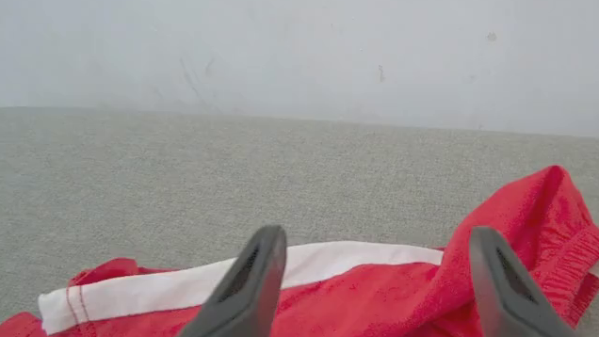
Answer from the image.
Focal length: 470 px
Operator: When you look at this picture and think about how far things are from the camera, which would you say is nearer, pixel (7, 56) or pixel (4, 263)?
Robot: Pixel (4, 263).
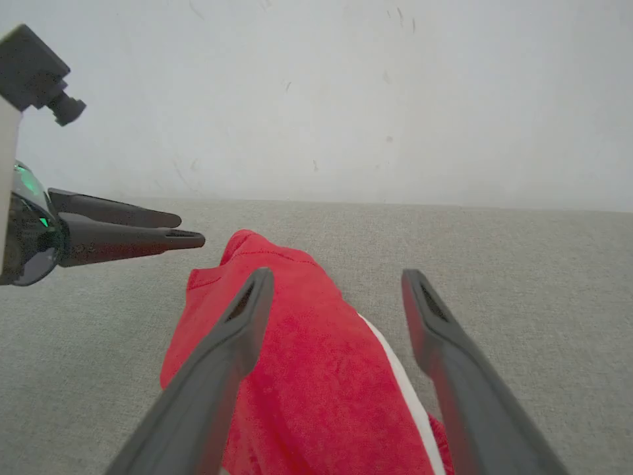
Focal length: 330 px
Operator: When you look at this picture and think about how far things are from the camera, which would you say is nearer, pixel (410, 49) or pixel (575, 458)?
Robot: Pixel (575, 458).
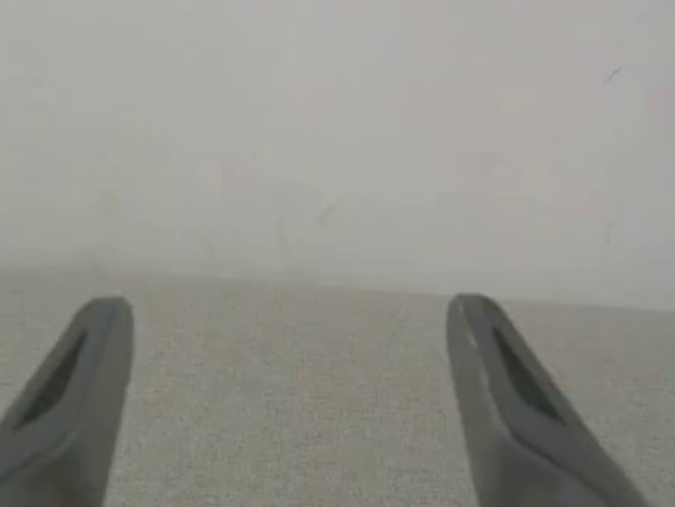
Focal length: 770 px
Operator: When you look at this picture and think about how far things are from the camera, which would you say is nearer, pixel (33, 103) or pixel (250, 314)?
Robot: Pixel (250, 314).
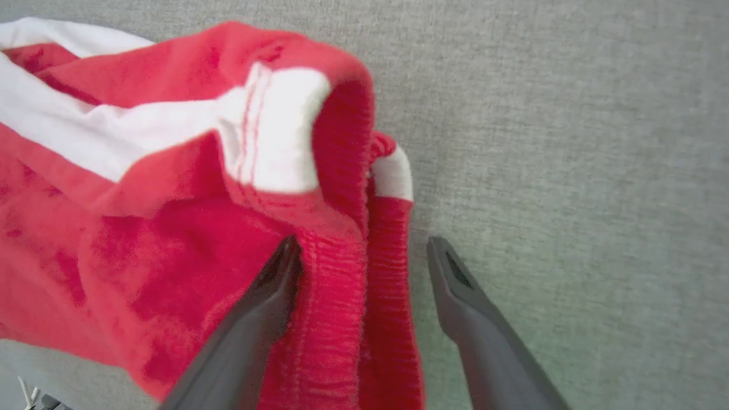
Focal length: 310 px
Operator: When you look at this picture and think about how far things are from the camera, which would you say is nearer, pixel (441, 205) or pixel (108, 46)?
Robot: Pixel (441, 205).
